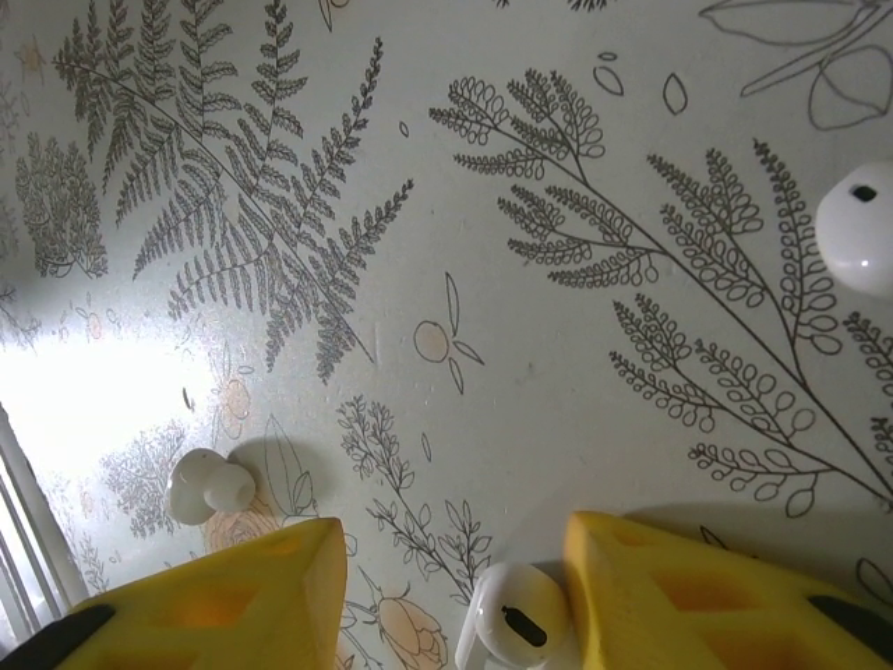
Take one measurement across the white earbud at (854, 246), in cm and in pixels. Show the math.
Actual span ≈ 1.4 cm
Opposite edges: (854, 170), (854, 289)
Span in pixels = 289 - 170 = 119 px
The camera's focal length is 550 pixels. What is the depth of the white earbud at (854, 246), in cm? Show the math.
Distance = focal length × actual span / span in pixels = 550 × 1.4 / 119 = 6.5 cm
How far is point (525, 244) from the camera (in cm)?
9.3
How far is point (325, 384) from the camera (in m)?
0.124
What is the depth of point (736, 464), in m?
0.078
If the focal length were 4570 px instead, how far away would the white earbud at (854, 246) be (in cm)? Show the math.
Distance = focal length × actual span / span in pixels = 4570 × 1.4 / 119 = 53.8 cm
